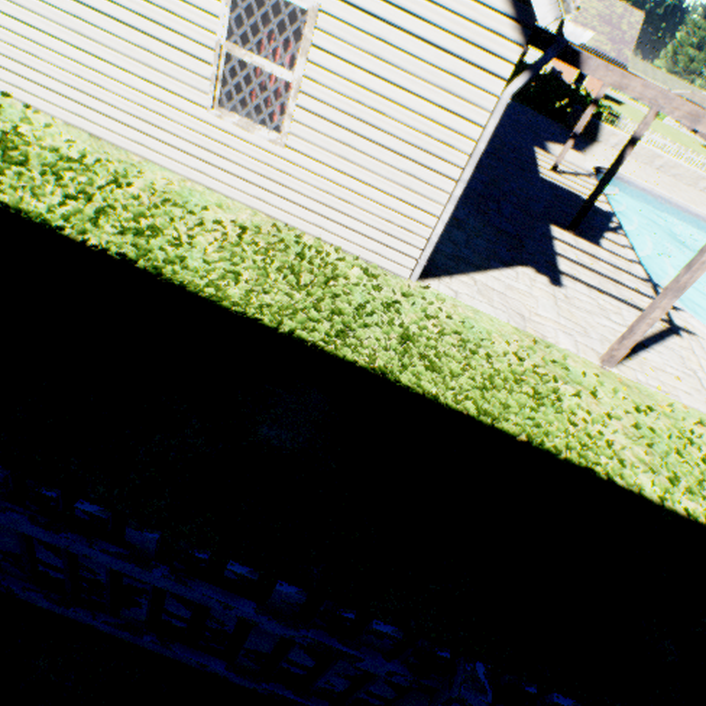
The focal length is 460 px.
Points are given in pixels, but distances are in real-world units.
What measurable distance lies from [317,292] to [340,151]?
177 centimetres

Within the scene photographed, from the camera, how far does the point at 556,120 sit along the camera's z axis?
72.2 feet

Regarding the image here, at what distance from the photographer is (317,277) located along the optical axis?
5.59 m

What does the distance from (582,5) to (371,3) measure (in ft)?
172

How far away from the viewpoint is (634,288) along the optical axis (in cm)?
898

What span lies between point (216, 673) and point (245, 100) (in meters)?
5.89

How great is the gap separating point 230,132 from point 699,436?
7.29 meters

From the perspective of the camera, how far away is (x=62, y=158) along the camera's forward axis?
5642 millimetres

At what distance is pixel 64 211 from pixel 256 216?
214cm

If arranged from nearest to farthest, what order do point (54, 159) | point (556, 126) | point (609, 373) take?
point (54, 159)
point (609, 373)
point (556, 126)

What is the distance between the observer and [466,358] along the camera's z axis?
17.9ft

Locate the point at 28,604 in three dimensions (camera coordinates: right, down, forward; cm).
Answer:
(-173, 133, 276)

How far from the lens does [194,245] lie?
5322 mm

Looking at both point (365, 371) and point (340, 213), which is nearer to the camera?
point (365, 371)

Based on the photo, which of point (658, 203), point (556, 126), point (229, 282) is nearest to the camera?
point (229, 282)

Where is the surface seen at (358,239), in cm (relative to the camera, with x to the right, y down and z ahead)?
(8, -154, 612)

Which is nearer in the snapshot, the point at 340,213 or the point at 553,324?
the point at 340,213

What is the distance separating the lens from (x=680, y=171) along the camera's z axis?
2101 cm

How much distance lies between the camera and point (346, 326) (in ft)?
16.6

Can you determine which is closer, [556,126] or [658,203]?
[658,203]

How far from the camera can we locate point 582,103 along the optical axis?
23172mm

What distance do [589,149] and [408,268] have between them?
1782 cm

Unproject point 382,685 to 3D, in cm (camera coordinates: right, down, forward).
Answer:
(15, 151, 225)
